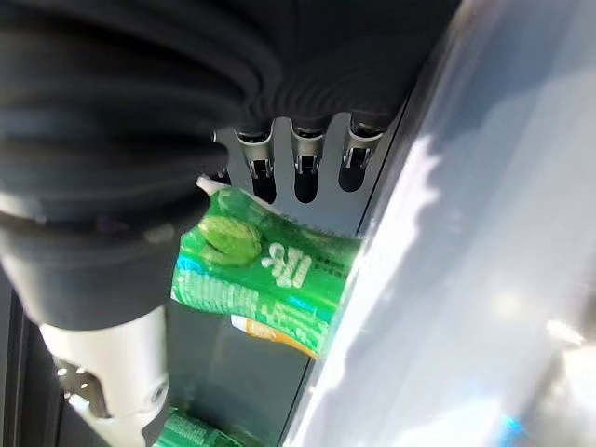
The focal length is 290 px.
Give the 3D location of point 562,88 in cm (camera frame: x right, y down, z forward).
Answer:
(9.1, -4.9, 9.4)

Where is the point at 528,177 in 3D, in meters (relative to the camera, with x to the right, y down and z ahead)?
(0.074, -0.018, 0.089)

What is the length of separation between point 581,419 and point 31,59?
0.144 meters

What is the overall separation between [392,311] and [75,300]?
8.2 cm

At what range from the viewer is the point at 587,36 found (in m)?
0.087

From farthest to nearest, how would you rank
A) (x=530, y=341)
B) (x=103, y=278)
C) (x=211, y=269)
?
(x=211, y=269) → (x=530, y=341) → (x=103, y=278)

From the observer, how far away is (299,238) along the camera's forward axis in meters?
0.113

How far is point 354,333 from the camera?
3.69 inches

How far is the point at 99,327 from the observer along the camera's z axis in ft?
0.227

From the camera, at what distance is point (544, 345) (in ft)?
0.266

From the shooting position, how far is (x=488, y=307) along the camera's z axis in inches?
3.27

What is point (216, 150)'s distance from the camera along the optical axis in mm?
63

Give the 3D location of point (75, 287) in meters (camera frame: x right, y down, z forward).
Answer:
(-0.043, 0.010, 0.061)

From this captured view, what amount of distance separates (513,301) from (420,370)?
32 mm

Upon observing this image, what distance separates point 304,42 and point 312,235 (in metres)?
0.077

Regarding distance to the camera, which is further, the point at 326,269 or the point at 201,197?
the point at 326,269

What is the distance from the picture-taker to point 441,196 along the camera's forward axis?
0.300 ft

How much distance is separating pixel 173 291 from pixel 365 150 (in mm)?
97

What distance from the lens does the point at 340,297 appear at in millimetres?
92

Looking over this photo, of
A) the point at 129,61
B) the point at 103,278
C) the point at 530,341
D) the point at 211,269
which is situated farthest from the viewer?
the point at 211,269

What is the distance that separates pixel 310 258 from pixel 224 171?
0.302 ft
